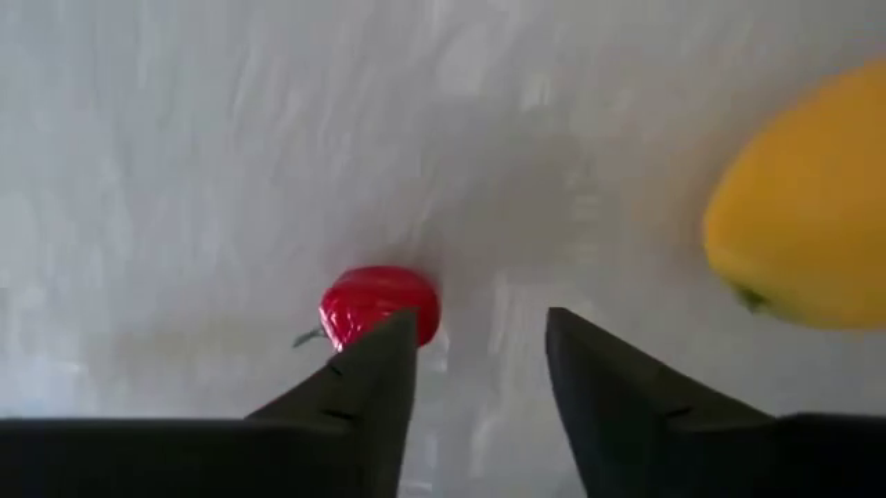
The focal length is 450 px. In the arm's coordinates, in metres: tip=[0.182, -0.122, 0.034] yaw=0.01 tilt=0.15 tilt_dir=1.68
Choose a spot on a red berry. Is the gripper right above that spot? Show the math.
Red berry: pixel (374, 300)
Going straight down, the gripper lands at: (478, 281)
Offset right in the image ≈ -0.032 m
Offset up in the image ≈ -0.001 m
Image right, in the arm's axes = (cos(yaw), sin(yaw)) = (cos(0.01), sin(0.01)) = (1.000, 0.010)
Image up, in the arm's axes = (-sin(yaw), cos(yaw)) = (-0.010, 1.000)
Move = offset right × image right + offset up × image up = -0.032 × (1.000, 0.010) + (-0.001) × (-0.010, 1.000) = (-0.032, -0.001) m
Target = tip + move = (0.182, -0.122) + (-0.032, -0.001) = (0.150, -0.123) m
Distance to move = √((-0.032)² + (-0.001)²) = 0.032 m
Lined up (within 0.02 m)? 0.032 ≥ 0.02, so no
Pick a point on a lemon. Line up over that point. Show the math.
Lemon: pixel (811, 208)
Going straight down, the gripper lands at: (478, 281)
Offset right in the image ≈ 0.073 m
Offset up in the image ≈ 0.029 m
Image right, in the arm's axes = (cos(yaw), sin(yaw)) = (cos(0.01), sin(0.01)) = (1.000, 0.010)
Image up, in the arm's axes = (-sin(yaw), cos(yaw)) = (-0.010, 1.000)
Move = offset right × image right + offset up × image up = 0.073 × (1.000, 0.010) + 0.029 × (-0.010, 1.000) = (0.073, 0.030) m
Target = tip + move = (0.182, -0.122) + (0.073, 0.030) = (0.255, -0.092) m
Distance to move = √(0.073² + 0.030²) = 0.079 m
Lined up before the move (within 0.02 m)? 0.079 ≥ 0.02, so no
